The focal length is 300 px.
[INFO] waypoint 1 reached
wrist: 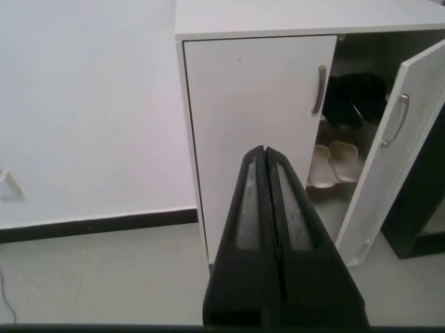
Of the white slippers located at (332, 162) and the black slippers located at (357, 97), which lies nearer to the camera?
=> the black slippers
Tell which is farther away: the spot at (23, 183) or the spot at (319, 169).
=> the spot at (23, 183)
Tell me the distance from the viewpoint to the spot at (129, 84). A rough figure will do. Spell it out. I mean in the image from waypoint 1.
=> eighty centimetres
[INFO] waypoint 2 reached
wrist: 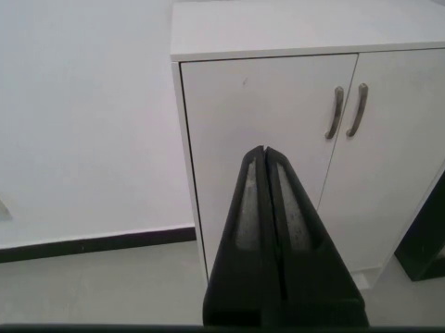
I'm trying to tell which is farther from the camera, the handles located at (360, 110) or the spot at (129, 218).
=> the spot at (129, 218)
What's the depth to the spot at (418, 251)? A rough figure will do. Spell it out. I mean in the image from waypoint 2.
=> eighty-nine centimetres
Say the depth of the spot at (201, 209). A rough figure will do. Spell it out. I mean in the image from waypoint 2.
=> fifty-seven centimetres
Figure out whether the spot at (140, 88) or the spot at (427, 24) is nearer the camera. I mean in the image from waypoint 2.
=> the spot at (427, 24)
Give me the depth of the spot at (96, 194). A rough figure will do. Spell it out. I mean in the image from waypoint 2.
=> ninety-two centimetres
